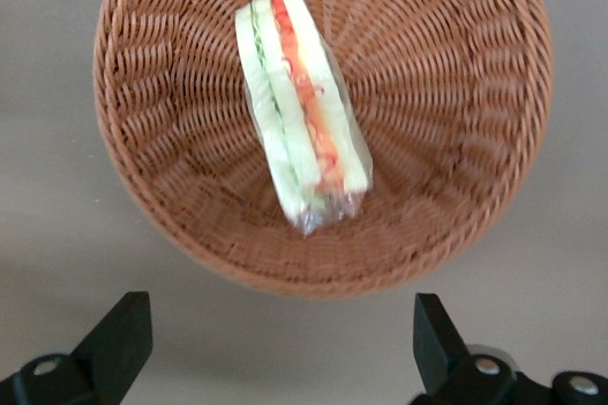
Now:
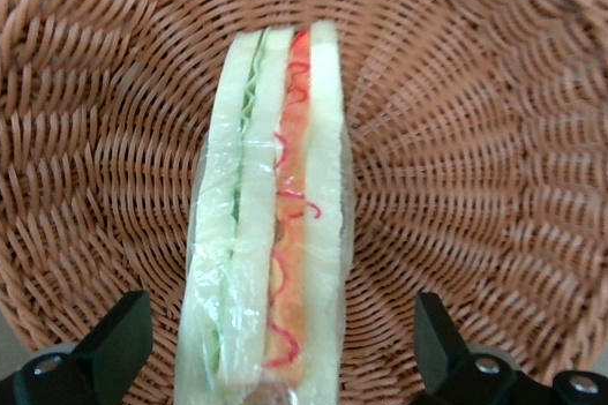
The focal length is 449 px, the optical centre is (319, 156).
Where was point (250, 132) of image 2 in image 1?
[267, 63]
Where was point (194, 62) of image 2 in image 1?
[217, 42]
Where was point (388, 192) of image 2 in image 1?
[375, 75]
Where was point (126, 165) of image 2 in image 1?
[202, 127]
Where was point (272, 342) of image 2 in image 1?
[322, 161]
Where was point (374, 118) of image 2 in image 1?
[345, 29]
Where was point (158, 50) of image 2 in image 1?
[191, 44]
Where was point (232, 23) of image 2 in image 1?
[230, 7]
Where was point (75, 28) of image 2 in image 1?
[140, 50]
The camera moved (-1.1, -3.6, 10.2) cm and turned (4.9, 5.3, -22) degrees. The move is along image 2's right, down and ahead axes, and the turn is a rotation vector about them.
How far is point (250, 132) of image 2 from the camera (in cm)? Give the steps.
In image 1: (267, 63)
Lens distortion: small
With the camera's turn undone = (267, 63) rotated by (-4.9, -5.3, 22) degrees = (258, 80)
Disparity in y = 80 - 132 = -52 px
Pixels from centre = 80 - 156 = -76 px
Depth = (focal length · move down - pixels from centre · move ahead) / disparity = (449 · (-3.6) - (-76) · 10.2) / (-52) = (-1616.4 - (-775.2)) / (-52) = -841.2 / (-52) = 16.2 cm
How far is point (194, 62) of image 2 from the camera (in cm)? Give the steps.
In image 1: (217, 42)
Lens distortion: small
With the camera's turn undone = (217, 42) rotated by (-4.9, -5.3, 22) degrees = (219, 42)
Disparity in x = 219 - 194 = 25 px
Pixels from centre = 219 - 319 = -100 px
Depth = (focal length · move right - pixels from centre · move ahead) / disparity = (449 · (-1.1) - (-100) · 10.2) / 25 = (-493.9 - (-1020)) / 25 = 526.1 / 25 = 21.0 cm
